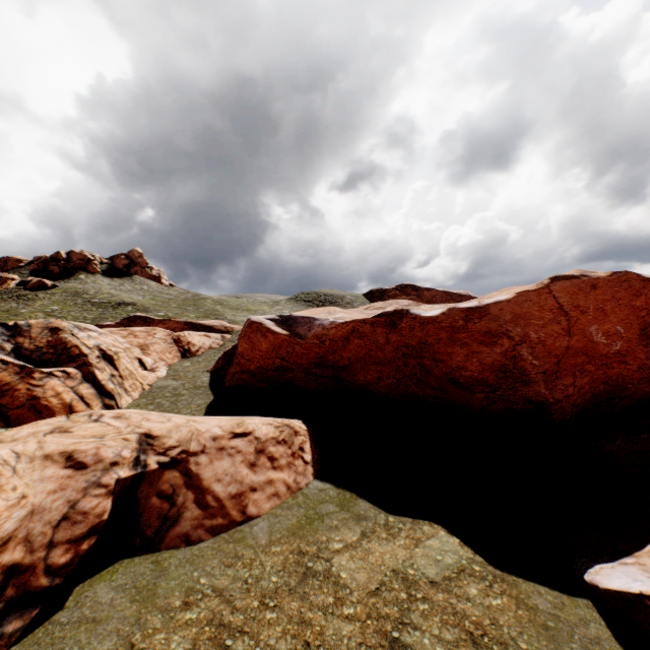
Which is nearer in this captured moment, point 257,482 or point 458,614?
point 458,614

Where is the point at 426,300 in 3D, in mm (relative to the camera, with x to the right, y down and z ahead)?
(19978, -4919, 64250)

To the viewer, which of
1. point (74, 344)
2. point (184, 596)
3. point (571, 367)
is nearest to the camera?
point (184, 596)

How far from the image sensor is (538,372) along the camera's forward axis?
1812 centimetres

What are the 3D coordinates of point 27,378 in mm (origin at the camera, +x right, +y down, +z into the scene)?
(-16196, 2907, 17719)

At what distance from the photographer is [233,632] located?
8.47m

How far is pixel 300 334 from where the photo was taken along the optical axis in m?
23.0

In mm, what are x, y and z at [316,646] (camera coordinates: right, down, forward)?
(-218, 8121, 8211)

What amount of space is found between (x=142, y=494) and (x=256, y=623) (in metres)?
5.72

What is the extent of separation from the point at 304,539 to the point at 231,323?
125ft

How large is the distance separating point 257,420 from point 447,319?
38.4 feet

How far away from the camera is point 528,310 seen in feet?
58.2

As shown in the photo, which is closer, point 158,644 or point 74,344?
point 158,644

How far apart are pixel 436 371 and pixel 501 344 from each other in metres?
4.12

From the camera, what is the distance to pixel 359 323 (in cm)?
2067

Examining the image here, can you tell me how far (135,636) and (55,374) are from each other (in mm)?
15952

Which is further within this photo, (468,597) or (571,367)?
(571,367)

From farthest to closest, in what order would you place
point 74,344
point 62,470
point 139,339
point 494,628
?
point 139,339 → point 74,344 → point 62,470 → point 494,628

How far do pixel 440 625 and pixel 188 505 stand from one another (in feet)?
28.7

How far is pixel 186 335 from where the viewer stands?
34250mm

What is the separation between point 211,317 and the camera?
49781 mm

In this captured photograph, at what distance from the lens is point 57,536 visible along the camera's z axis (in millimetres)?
9211

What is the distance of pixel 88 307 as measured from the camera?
49.2 m
